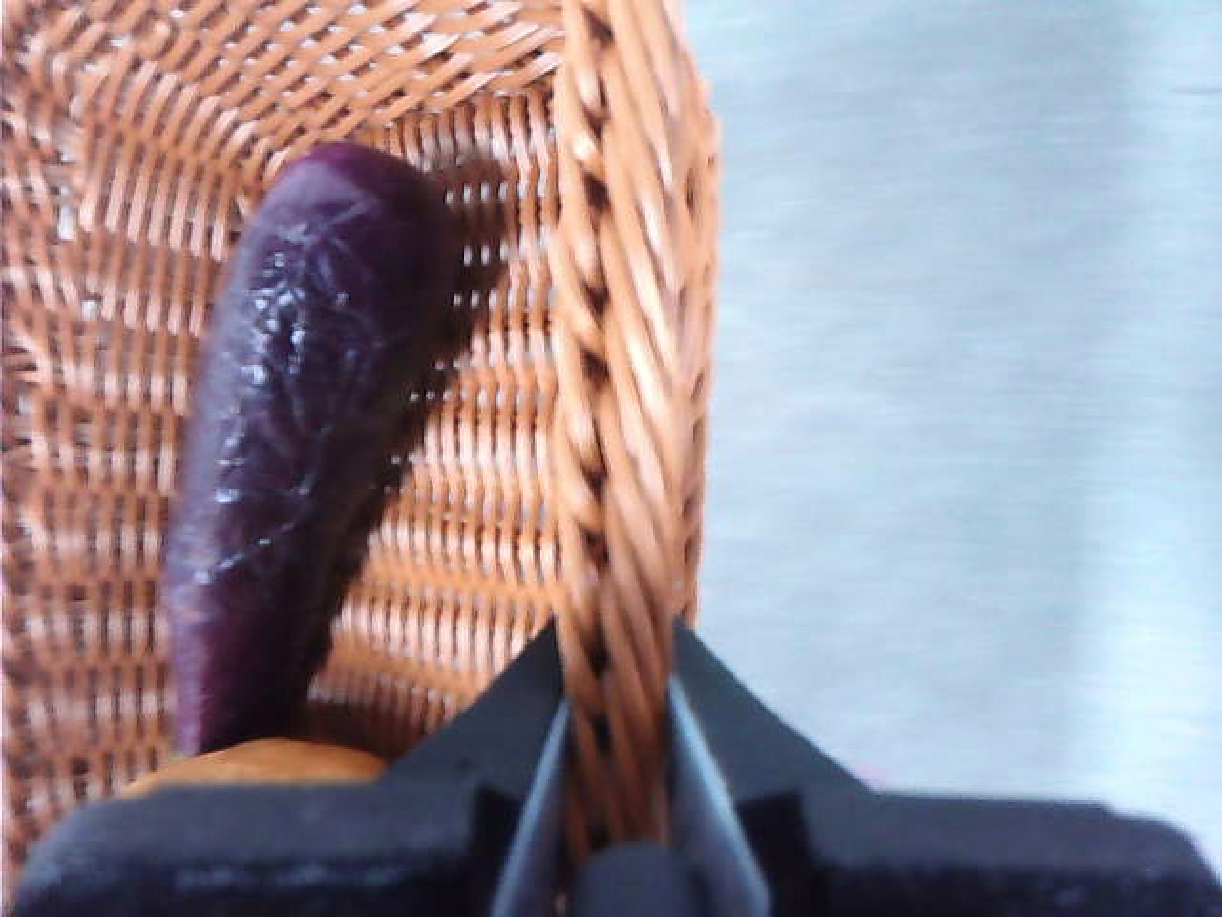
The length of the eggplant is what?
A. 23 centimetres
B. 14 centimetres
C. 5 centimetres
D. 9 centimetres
B

